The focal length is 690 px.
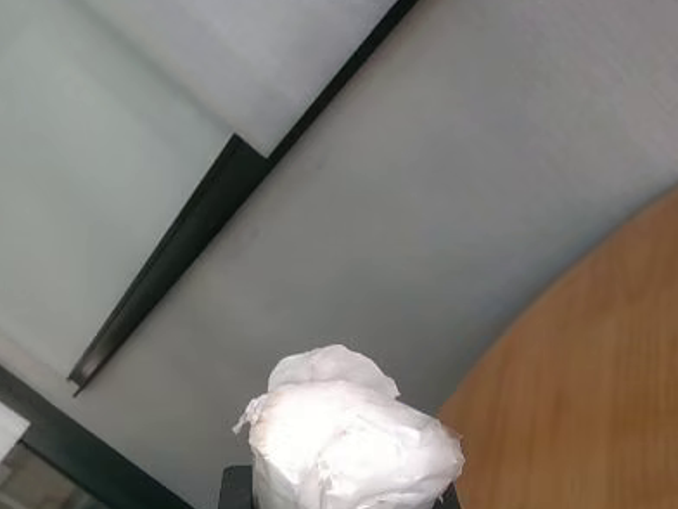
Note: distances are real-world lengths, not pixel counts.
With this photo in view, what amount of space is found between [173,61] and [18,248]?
0.79 m

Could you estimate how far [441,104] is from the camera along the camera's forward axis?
59.9 centimetres

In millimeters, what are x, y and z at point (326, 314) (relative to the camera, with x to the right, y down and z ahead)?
(-19, 82, 929)

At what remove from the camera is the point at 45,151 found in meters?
0.98

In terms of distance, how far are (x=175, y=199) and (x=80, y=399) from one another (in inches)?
48.37

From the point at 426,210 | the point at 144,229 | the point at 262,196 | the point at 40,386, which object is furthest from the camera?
the point at 40,386

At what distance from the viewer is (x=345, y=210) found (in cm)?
75.8

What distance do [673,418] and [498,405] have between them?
166 mm

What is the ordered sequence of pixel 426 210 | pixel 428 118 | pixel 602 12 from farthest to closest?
pixel 426 210
pixel 428 118
pixel 602 12

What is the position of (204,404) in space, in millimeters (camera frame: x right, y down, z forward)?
(-287, 320, 1427)

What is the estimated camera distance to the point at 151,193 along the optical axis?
925 millimetres

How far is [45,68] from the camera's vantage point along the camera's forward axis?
0.83 meters

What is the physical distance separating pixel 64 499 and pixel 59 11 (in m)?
1.96

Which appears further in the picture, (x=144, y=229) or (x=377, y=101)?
(x=144, y=229)

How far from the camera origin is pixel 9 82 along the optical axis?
2.922ft

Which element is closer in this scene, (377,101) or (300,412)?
(300,412)

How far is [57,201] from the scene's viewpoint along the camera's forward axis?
107.1 centimetres

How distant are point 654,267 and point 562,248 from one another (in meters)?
0.17

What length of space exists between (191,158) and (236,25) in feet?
0.82

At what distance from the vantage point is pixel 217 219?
87.0 centimetres

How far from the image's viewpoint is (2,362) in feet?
6.68

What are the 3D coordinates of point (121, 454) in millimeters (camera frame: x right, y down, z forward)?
(-723, 664, 2181)

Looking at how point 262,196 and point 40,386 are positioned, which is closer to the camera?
point 262,196
